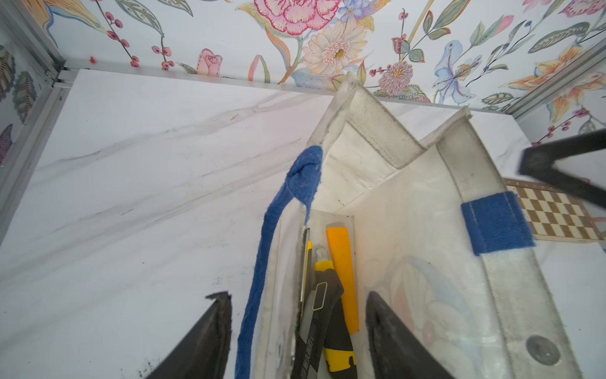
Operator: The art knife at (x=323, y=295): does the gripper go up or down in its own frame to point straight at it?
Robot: Down
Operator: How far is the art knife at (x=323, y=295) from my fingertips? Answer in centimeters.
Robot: Approximately 18.4cm
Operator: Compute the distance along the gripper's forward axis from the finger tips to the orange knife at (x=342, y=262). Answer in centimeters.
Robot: Approximately 16.2cm
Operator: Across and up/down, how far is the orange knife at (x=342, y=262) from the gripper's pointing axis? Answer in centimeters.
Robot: 6.1cm to the right and 14.3cm down
